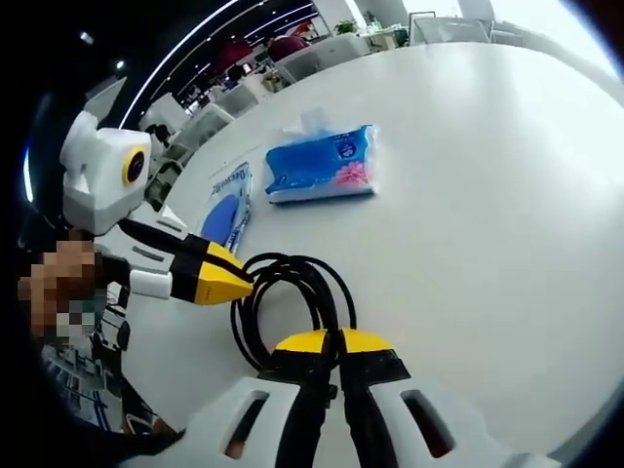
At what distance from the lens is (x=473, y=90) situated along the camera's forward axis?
0.856ft

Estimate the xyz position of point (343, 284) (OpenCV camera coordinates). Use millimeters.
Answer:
(12, 40, 173)

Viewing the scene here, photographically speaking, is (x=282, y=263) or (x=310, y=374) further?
(x=282, y=263)

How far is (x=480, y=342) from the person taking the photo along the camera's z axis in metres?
0.11

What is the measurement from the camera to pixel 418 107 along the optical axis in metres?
0.28

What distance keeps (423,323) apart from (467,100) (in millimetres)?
377

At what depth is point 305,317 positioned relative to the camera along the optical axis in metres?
0.18

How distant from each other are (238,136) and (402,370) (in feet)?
2.55

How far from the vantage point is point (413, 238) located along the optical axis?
17.7cm

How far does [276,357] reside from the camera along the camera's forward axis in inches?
3.00

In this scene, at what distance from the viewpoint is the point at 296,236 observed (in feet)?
0.78

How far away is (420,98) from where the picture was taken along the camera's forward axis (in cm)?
29.8

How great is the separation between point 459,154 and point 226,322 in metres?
0.35

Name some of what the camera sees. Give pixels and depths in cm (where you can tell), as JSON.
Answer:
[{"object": "flat blue-and-clear wipes packet", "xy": [226, 210]}, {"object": "blue tissue pack", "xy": [322, 164], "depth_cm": 22.3}]

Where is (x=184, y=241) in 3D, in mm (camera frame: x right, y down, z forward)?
(-119, 3, 139)

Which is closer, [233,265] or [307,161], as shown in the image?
[233,265]

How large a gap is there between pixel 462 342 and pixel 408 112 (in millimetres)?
338

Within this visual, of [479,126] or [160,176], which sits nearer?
[479,126]
